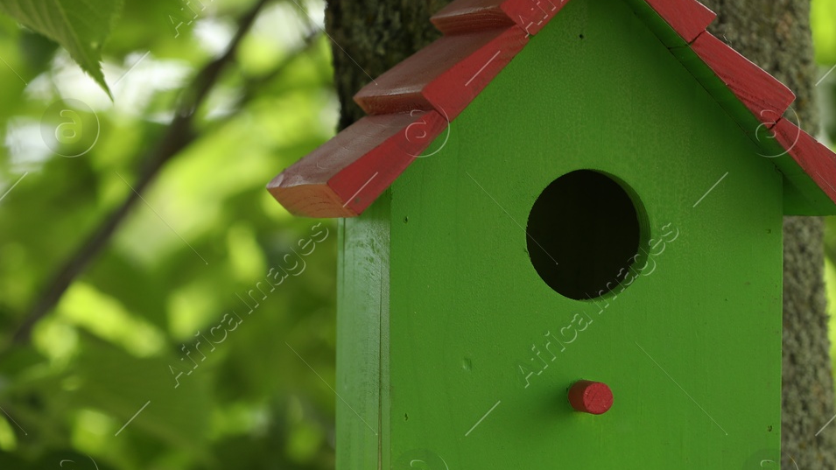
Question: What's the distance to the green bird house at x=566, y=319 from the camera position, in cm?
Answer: I'd say 47.8 centimetres.

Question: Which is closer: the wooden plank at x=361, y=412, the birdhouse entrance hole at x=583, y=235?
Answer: The nearer one is the wooden plank.

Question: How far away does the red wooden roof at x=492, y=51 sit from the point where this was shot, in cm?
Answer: Around 45.7 centimetres.

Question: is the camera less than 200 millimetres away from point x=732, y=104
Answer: Nope.

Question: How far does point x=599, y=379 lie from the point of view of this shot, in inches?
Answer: Point x=599, y=379 sits about 18.9 inches away.

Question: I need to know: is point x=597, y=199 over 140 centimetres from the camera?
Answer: Nope.

